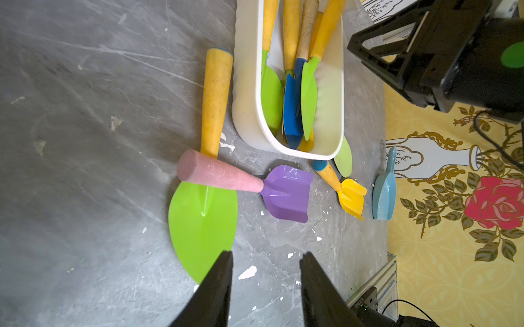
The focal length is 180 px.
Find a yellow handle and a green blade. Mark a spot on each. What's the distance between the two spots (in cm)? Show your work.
Yellow handle: at (219, 60), depth ≈ 16.9 cm
Green blade: at (308, 87), depth ≈ 26.5 cm
Difference in the image plane ≈ 10.8 cm
Depth difference = 26.5 − 16.9 = 9.6 cm
Total distance = √(difference in the image plane² + depth difference²) = √(10.8² + 9.6²) = 14.4 cm
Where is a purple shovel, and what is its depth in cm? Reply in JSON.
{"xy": [284, 187], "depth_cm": 26.9}
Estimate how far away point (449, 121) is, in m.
0.545
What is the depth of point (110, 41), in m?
0.146
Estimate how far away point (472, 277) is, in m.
0.494
